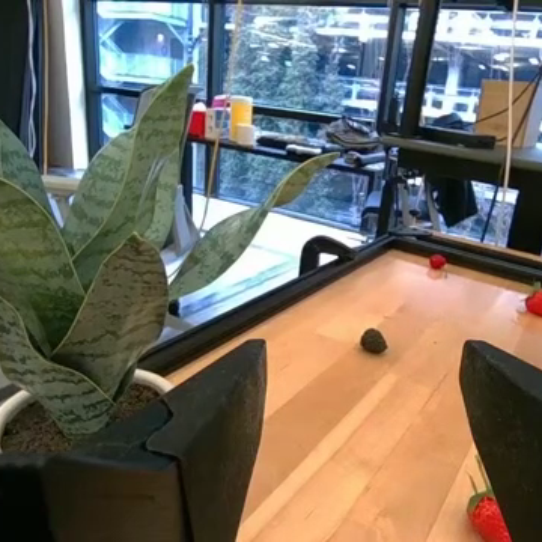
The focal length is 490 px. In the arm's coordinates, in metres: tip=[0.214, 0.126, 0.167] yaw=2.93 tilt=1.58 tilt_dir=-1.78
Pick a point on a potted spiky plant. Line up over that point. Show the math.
Potted spiky plant: pixel (73, 288)
Where the gripper would land: below the image
Gap right in the image ≈ -0.103 m
Gap up in the image ≈ 0.076 m
Image right, in the arm's axes = (cos(yaw), sin(yaw)) = (cos(2.93), sin(2.93)) = (-0.978, 0.210)
Image up, in the arm's axes = (-sin(yaw), cos(yaw)) = (-0.210, -0.978)
Move = gap right × image right + gap up × image up = -0.103 × (-0.978, 0.210) + 0.076 × (-0.210, -0.978) = (0.085, -0.096) m
New position = tip + move = (0.214, 0.126) + (0.085, -0.096) = (0.299, 0.030) m
Distance to move = √(0.085² + (-0.096)²) = 0.128 m
Lined up before the move (within 0.02 m)? 0.128 ≥ 0.02, so no
